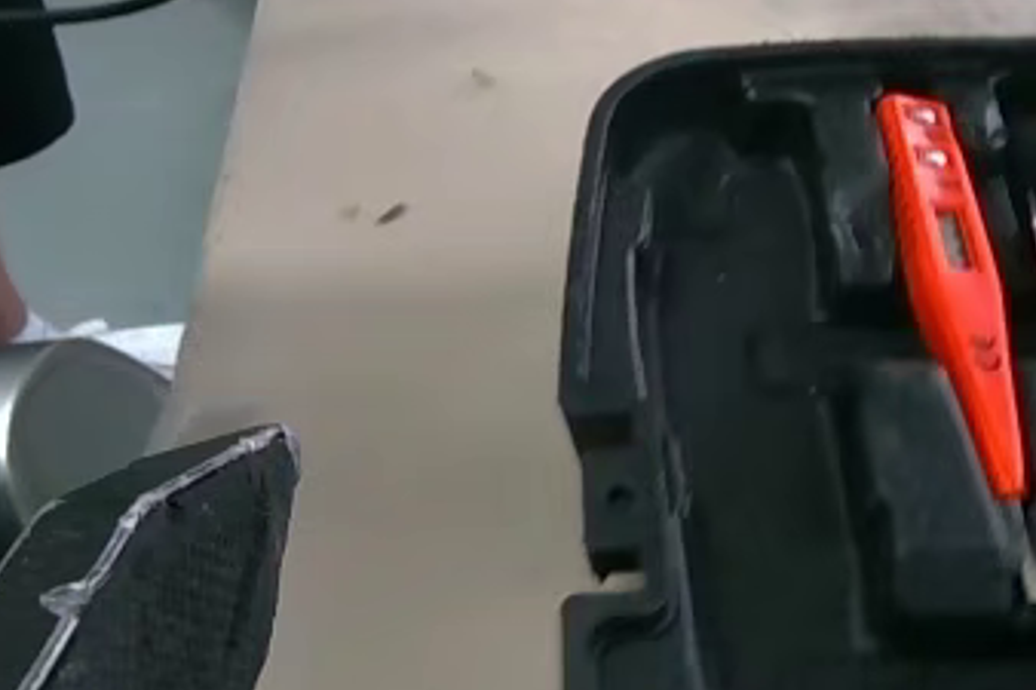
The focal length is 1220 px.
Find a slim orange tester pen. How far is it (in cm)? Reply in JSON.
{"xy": [951, 277], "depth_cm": 23.6}
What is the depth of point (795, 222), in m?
0.26
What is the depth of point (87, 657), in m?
0.07
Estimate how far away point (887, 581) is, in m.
0.20
